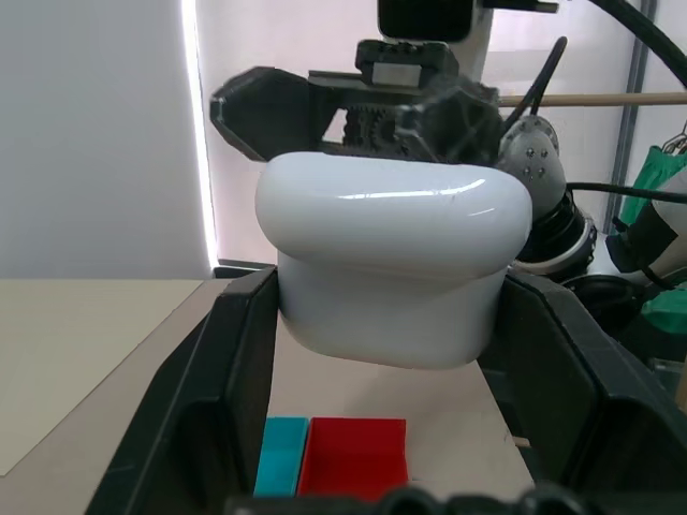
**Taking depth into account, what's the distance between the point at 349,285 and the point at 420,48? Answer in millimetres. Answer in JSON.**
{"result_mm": 109}

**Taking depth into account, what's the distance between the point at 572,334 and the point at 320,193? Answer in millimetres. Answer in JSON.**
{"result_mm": 49}

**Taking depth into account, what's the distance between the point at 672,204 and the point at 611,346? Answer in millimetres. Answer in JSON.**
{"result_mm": 279}

